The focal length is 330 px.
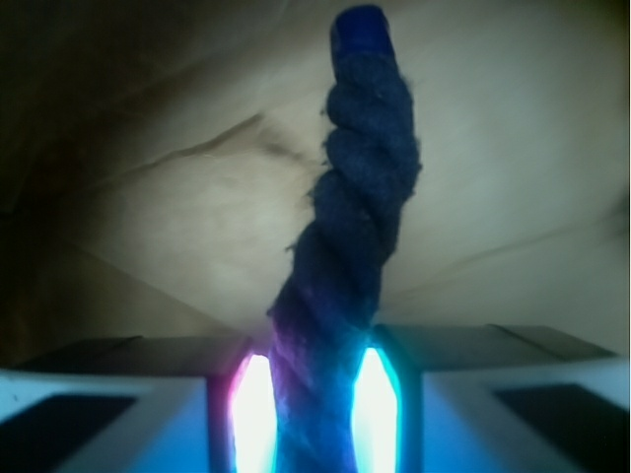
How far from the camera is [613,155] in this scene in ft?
0.299

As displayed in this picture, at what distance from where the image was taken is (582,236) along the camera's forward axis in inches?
3.75

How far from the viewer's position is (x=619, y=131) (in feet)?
0.294
